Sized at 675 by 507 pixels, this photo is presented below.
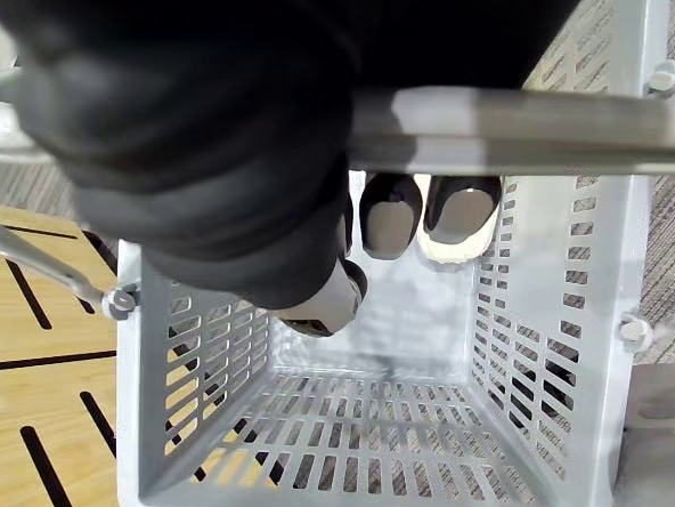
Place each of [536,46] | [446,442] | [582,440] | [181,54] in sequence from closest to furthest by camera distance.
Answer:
[181,54]
[536,46]
[582,440]
[446,442]

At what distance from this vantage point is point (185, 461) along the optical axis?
8.53 inches

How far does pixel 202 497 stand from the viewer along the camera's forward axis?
19.6cm

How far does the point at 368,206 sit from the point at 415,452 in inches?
8.76

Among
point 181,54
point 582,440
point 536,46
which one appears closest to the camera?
point 181,54

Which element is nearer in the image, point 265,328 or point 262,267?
point 262,267

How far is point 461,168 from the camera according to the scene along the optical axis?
70 mm

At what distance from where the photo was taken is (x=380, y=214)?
9.5 cm

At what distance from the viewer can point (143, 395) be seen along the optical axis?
187 mm

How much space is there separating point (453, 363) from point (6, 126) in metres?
0.380

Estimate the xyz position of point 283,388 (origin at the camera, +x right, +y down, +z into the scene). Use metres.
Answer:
(-0.052, 0.130, 0.324)

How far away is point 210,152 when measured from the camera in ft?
0.151

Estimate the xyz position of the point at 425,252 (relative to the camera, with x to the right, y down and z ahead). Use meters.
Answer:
(0.094, 0.000, 0.365)

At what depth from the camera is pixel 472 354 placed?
0.351 m

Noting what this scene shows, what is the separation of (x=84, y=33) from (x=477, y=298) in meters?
0.375

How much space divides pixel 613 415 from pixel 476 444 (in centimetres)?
11.7

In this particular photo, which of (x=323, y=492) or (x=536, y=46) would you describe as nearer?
(x=536, y=46)

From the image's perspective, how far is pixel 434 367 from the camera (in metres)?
0.368

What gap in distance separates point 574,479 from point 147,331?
25.1 centimetres

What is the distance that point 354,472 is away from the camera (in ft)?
0.767

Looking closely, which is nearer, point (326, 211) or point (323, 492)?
point (326, 211)

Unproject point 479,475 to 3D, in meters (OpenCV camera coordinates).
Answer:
(0.096, 0.150, 0.225)

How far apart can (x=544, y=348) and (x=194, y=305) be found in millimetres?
233
